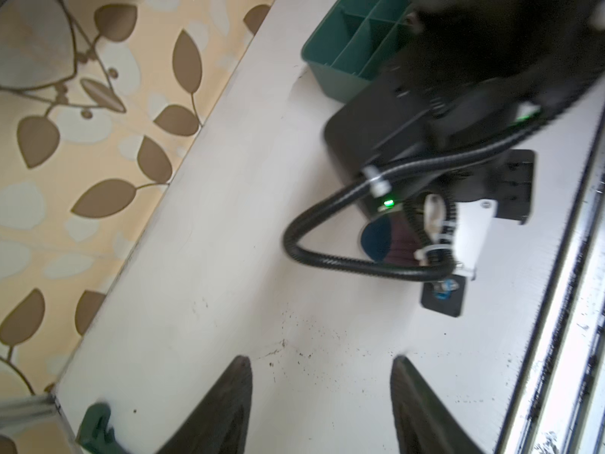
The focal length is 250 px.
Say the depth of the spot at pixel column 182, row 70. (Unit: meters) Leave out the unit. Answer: 0.597
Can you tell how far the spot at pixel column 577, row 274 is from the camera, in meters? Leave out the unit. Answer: 0.247
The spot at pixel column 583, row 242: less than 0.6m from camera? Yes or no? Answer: yes
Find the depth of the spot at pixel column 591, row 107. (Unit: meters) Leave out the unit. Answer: 0.285
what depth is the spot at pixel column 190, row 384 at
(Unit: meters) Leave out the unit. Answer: 0.424
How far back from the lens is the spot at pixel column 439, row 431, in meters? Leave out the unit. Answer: 0.058
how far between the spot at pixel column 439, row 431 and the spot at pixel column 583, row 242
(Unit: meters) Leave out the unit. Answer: 0.340
